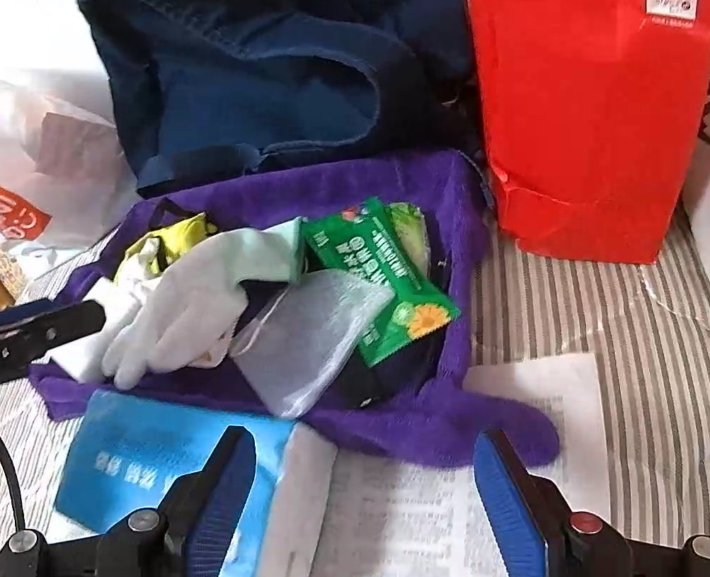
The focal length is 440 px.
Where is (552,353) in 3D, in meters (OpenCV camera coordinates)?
(0.112, 0.036, 0.228)

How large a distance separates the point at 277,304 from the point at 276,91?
8.66 inches

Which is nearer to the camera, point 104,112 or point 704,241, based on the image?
point 704,241

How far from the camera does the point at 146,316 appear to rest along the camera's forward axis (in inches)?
10.34

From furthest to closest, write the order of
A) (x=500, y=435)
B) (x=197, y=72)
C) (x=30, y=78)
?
(x=30, y=78), (x=197, y=72), (x=500, y=435)

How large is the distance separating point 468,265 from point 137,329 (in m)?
0.21

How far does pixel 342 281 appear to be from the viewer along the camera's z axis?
25.7 cm

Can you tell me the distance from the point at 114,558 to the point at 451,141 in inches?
12.64

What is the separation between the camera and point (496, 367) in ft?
0.76

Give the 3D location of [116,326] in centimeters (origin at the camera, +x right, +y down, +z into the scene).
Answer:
(-18.3, 2.6, 29.9)

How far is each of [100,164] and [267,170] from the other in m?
0.23

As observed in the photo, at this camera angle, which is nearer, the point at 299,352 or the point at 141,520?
the point at 141,520

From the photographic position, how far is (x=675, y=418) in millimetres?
180

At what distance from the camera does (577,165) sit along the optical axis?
0.20 m

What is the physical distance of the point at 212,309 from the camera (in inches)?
11.06

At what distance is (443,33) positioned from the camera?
29.0 centimetres

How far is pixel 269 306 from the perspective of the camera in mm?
289

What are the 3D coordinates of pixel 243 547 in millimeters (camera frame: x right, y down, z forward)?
(-47, 106, 154)

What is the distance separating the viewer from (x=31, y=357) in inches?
6.12

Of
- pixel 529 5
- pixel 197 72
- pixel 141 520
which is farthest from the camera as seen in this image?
pixel 197 72

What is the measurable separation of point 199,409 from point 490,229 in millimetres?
220

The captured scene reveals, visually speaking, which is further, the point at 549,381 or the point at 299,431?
the point at 549,381

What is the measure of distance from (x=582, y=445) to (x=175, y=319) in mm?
253
